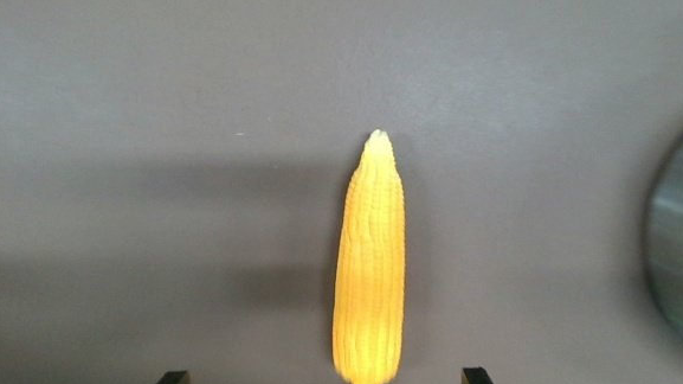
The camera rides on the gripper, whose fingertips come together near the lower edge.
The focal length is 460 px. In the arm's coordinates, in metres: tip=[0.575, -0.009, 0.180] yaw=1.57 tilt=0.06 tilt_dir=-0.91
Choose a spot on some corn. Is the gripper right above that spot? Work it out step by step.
Corn: at (369, 293)
Spot straight below the gripper: (349, 267)
Gap right in the picture ≈ 0.014 m
Gap up in the picture ≈ -0.017 m
Picture right, in the arm's axes = (cos(yaw), sin(yaw)) = (cos(1.57), sin(1.57)) = (0.001, 1.000)
Picture up, in the arm's axes = (-sin(yaw), cos(yaw)) = (-1.000, 0.001)
Move = gap right × picture right + gap up × picture up = 0.014 × (0.001, 1.000) + (-0.017) × (-1.000, 0.001) = (0.017, 0.014) m
Target = tip + move = (0.575, -0.009) + (0.017, 0.014) = (0.592, 0.005) m
Length of the move = √(0.017² + 0.014²) = 0.022 m
Lined up (within 0.02 m)? 0.022 ≥ 0.02, so no
